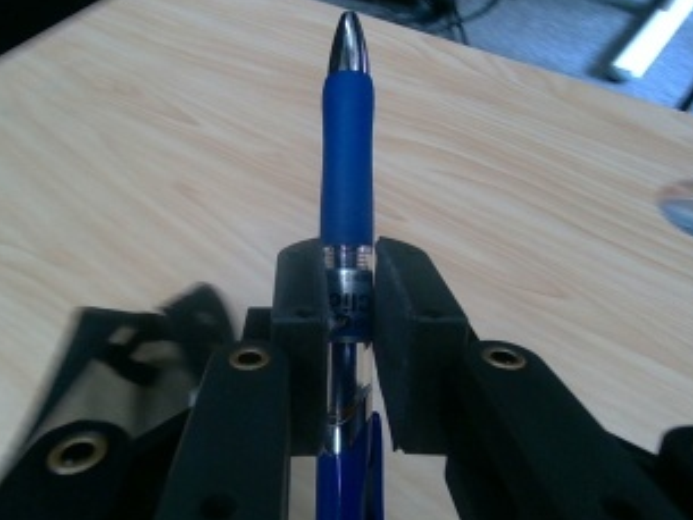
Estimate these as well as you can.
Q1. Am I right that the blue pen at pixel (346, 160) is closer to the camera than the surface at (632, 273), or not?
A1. Yes.

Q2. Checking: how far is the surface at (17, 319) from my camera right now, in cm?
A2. 26.7 cm.

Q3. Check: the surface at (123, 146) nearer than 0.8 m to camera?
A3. Yes.

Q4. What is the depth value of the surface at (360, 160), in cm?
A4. 11.6 cm.

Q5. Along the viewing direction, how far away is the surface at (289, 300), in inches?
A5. 3.2 in.

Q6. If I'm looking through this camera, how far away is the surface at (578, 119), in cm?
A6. 35.8 cm.

